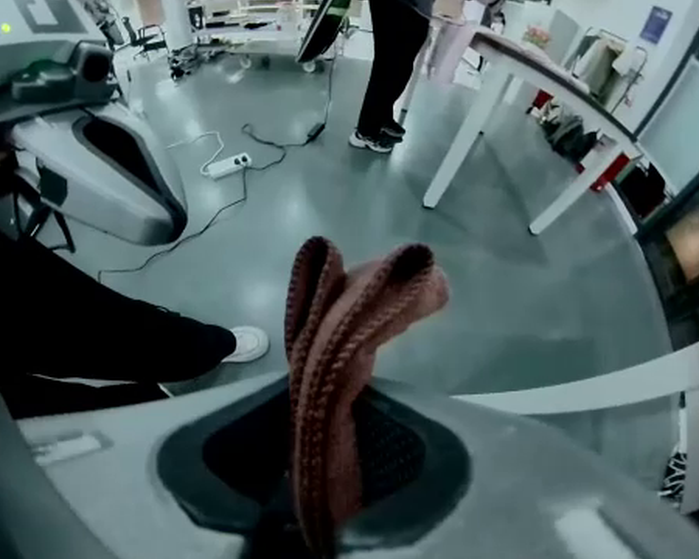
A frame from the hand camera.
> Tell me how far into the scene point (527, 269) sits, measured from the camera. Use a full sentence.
In this image, the depth of point (527, 269) is roughly 1.045 meters.
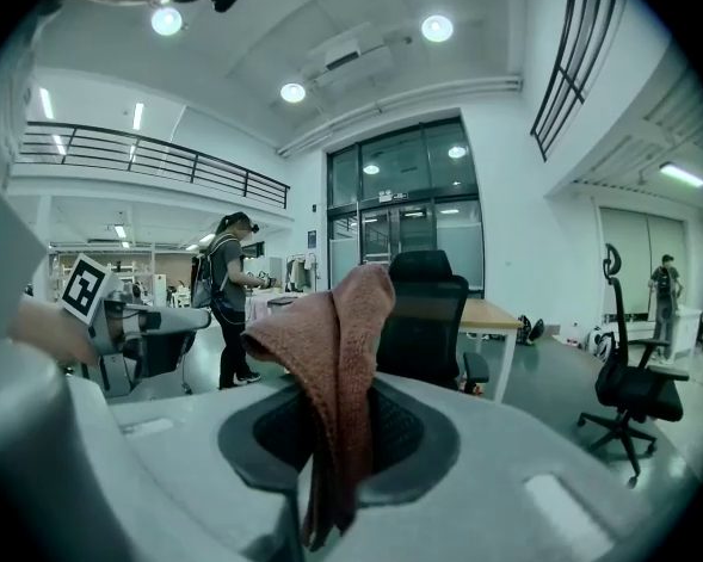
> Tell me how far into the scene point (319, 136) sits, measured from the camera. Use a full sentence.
In this image, the depth of point (319, 136) is roughly 3.860 meters.
